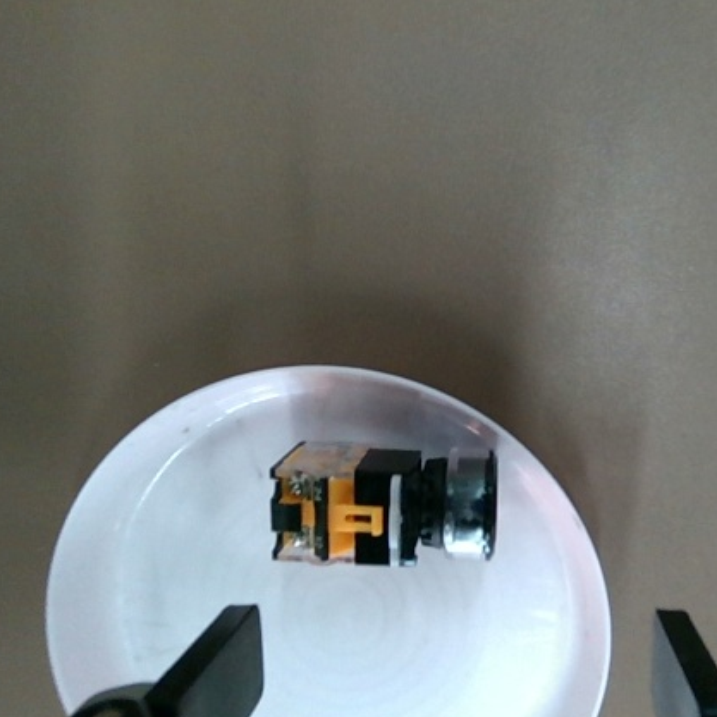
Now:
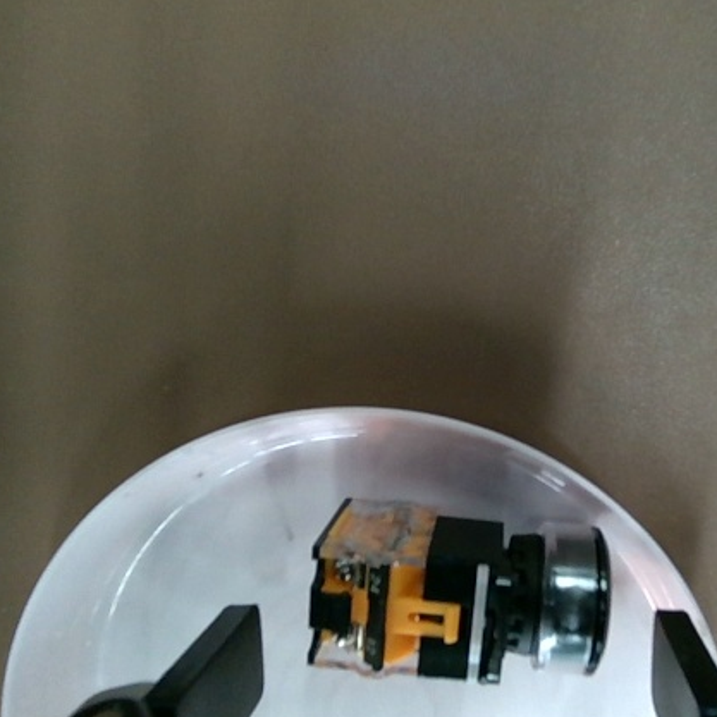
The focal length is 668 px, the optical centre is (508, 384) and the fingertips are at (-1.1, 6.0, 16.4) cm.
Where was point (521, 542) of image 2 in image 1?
[432, 463]
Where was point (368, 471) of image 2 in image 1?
[317, 419]
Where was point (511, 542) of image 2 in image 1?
[426, 465]
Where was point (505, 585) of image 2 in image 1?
[415, 490]
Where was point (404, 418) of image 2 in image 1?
[341, 373]
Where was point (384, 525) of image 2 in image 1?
[327, 456]
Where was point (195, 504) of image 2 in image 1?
[184, 453]
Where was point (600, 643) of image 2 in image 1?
[491, 533]
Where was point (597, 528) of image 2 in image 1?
[493, 452]
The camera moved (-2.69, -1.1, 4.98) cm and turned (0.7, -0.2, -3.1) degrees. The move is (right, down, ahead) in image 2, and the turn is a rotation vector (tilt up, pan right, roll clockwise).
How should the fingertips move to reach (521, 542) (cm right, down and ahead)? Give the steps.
Match in image 1: (432, 463)
Lens distortion: small
Corrected for the turn = (432, 463) rotated by (-0.7, 0.2, 3.1) degrees = (430, 467)
Shift in x = 430 - 521 = -91 px
Pixels from centre = 430 - 508 = -78 px
Depth = (focal length × move right - pixels from centre × move ahead) / shift = (668 × (-2.69) - (-78) × 4.98) / (-91) = (-1796.92 - (-388.44)) / (-91) = -1408.48 / (-91) = 15.5 cm
Right of the camera = (x - centre x) × depth / focal length = (521 - 508) × 15.5 / 668 = 0.3 cm
Down from the camera = (y - centre y) × depth / focal length = (542 - 384) × 15.5 / 668 = 3.7 cm
Offset = (right, down, depth) - fingertips = (0.3, 3.7, 15.5) - (-1.1, 6.0, 16.4) = (1.4, -2.3, -0.9) cm
Between the fingers? no
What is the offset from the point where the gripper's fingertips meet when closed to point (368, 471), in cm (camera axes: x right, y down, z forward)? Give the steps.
Match in image 1: (317, 419)
Lens distortion: small
Corrected for the turn = (317, 419) rotated by (-0.7, 0.2, 3.1) degrees = (318, 417)
Shift in y = 417 - 471 = -54 px
Pixels from centre = 417 - 384 = 33 px
Depth = (focal length × move down - pixels from centre × move ahead) / shift = (668 × (-1.1) - 33 × 4.98) / (-54) = (-734.8 - 164.34) / (-54) = -899.14 / (-54) = 16.7 cm
Right of the camera = (x - centre x) × depth / focal length = (368 - 508) × 16.7 / 668 = -3.5 cm
Down from the camera = (y - centre y) × depth / focal length = (471 - 384) × 16.7 / 668 = 2.2 cm
Offset = (right, down, depth) - fingertips = (-3.5, 2.2, 16.7) - (-1.1, 6.0, 16.4) = (-2.4, -3.8, 0.3) cm
Between the fingers? no
